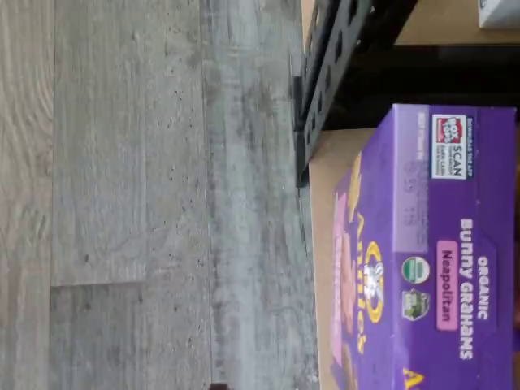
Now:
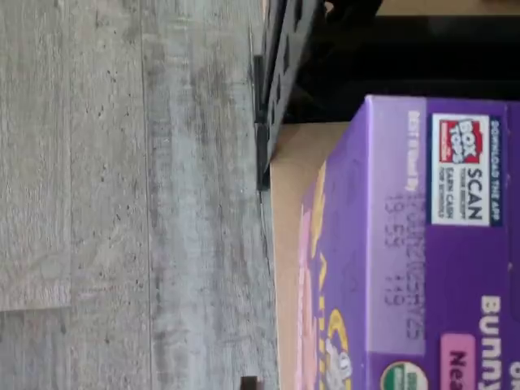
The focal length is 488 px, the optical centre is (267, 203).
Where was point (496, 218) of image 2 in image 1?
[470, 174]
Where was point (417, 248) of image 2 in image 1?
[423, 192]
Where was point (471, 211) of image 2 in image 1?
[455, 170]
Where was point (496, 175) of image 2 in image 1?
[470, 149]
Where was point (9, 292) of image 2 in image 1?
[97, 269]
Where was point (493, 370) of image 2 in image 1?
[468, 261]
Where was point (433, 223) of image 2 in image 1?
[432, 177]
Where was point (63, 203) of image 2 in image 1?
[140, 197]
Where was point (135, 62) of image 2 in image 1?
[196, 83]
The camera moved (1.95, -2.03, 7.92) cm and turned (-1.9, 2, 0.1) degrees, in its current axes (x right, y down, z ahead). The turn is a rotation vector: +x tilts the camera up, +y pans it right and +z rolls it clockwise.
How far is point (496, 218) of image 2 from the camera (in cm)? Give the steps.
Same point in image 1: (470, 174)
Lens distortion: small
With the camera's turn undone = (470, 174) rotated by (1.9, -2, -0.1) degrees = (451, 158)
Parallax in y = 158 - 218 = -60 px
Pixels from centre = 158 - 203 = -45 px
Depth = (focal length * move down - pixels from centre * move ahead) / parallax = (488 * (-2.03) - (-45) * 7.92) / (-60) = (-990.64 - (-356.4)) / (-60) = -634.24 / (-60) = 10.6 cm
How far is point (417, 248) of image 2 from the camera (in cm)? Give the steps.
Same point in image 1: (423, 192)
Lens distortion: small
With the camera's turn undone = (423, 192) rotated by (1.9, -2, -0.1) degrees = (405, 176)
Parallax in y = 176 - 248 = -72 px
Pixels from centre = 176 - 203 = -27 px
Depth = (focal length * move down - pixels from centre * move ahead) / parallax = (488 * (-2.03) - (-27) * 7.92) / (-72) = (-990.64 - (-213.84)) / (-72) = -776.8 / (-72) = 10.8 cm
